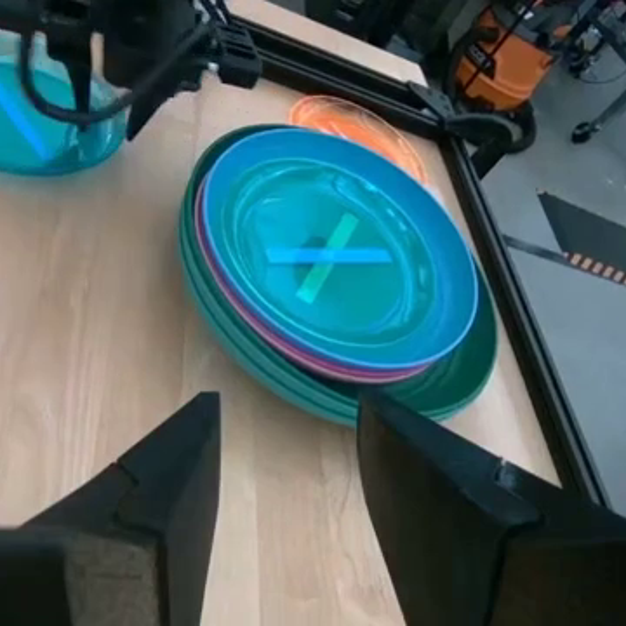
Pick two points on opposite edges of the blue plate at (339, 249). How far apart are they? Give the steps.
True size ~ 19.1 cm
Edges: (210, 171), (467, 331)
Size in pixels = sqrt((467 - 210)**2 + (331 - 171)**2) = 303 px
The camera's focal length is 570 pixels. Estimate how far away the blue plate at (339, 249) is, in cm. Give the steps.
Depth = focal length * true size / size in pixels = 570 * 19.1 / 303 = 35.9 cm
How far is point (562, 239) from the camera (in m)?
2.474
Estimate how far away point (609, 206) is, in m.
2.849
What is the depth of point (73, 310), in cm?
35.0
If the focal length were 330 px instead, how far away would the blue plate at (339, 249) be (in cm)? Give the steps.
Depth = focal length * true size / size in pixels = 330 * 19.1 / 303 = 20.8 cm
